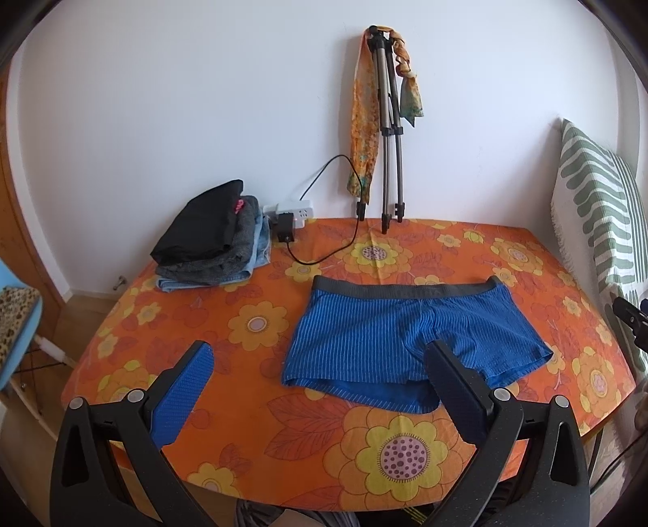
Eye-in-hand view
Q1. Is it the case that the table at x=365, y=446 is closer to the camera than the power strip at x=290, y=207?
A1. yes

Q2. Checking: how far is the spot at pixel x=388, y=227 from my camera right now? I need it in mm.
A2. around 588 millimetres

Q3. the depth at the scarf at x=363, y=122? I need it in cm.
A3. around 49.5 centimetres

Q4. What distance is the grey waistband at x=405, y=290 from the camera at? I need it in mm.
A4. around 424 millimetres

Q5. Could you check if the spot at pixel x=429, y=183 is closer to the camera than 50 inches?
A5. yes

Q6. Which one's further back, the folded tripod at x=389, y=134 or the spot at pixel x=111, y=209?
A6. the spot at pixel x=111, y=209

